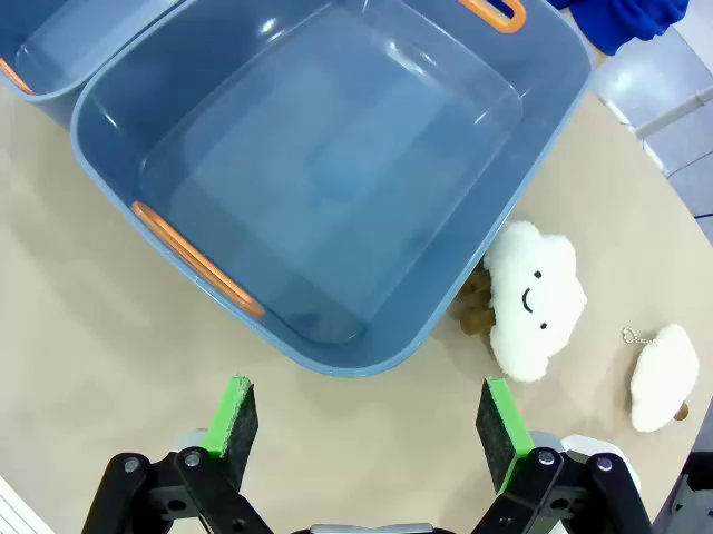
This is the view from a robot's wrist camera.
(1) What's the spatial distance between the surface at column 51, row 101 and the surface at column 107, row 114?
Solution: 3.4 centimetres.
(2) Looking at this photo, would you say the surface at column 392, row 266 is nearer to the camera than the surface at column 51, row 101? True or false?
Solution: False.
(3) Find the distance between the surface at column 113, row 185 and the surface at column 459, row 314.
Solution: 22.2 centimetres.
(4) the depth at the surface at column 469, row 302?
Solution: 26.3 centimetres.
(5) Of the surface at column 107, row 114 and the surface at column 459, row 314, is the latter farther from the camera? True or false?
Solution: True.
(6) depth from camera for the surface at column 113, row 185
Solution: 15.7 centimetres.
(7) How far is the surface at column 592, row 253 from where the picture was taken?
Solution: 29.7 centimetres.
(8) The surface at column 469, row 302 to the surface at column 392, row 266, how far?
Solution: 5.7 centimetres.
